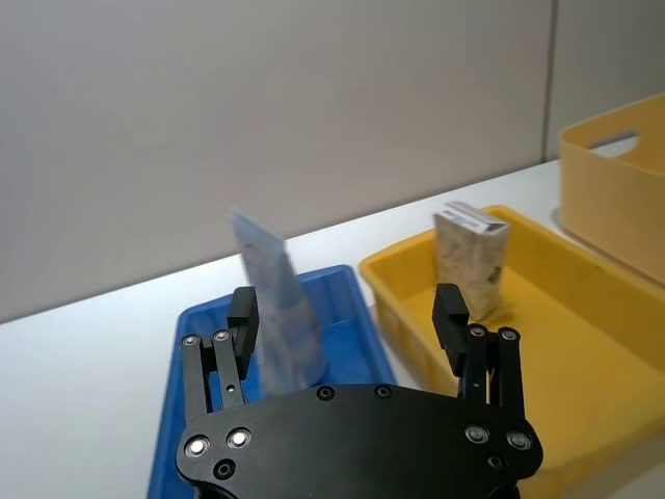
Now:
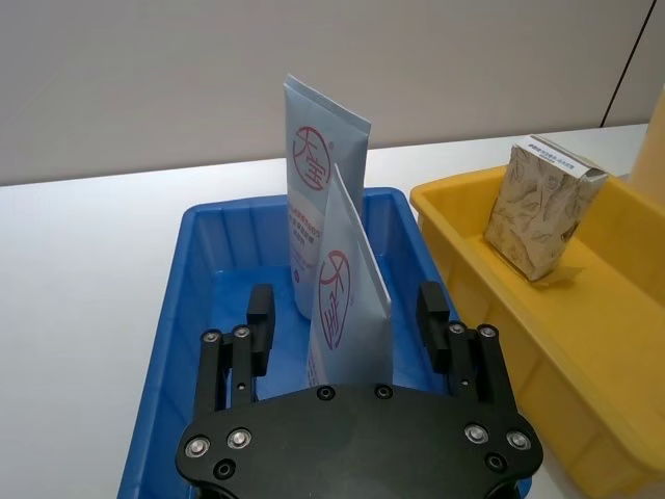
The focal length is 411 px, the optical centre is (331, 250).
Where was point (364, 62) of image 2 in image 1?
[315, 157]
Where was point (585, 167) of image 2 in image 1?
[486, 224]
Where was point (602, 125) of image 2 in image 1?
[543, 160]
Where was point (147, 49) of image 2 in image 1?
[136, 187]
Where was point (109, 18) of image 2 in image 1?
[104, 172]
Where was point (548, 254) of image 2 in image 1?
[482, 296]
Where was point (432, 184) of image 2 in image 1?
[375, 256]
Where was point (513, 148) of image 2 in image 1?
[433, 215]
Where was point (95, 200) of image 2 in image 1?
[111, 313]
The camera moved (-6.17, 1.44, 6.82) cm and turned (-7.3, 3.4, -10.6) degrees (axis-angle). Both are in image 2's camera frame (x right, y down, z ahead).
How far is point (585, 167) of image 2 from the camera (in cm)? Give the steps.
In image 1: (486, 224)
Lens distortion: small
Corrected for the turn = (486, 224) rotated by (7.3, -3.4, 10.6) degrees = (467, 199)
Disparity in x = 467 - 585 = -118 px
Pixels from centre = 467 - 331 = 136 px
Depth = (focal length × move right - pixels from centre × move ahead) / disparity = (411 × (-6.17) - 136 × 6.82) / (-118) = (-2535.87 - 927.52) / (-118) = -3463.39 / (-118) = 29.4 cm
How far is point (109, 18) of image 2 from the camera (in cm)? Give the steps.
In image 1: (104, 172)
Lens distortion: small
Corrected for the turn = (104, 172) rotated by (7.3, -3.4, 10.6) degrees = (86, 66)
Disparity in y = 66 - 18 = 48 px
Pixels from centre = 66 - 250 = -184 px
Depth = (focal length × move down - pixels from centre × move ahead) / disparity = (411 × 1.44 - (-184) × 6.82) / 48 = (591.84 - (-1254.88)) / 48 = 1846.72 / 48 = 38.5 cm
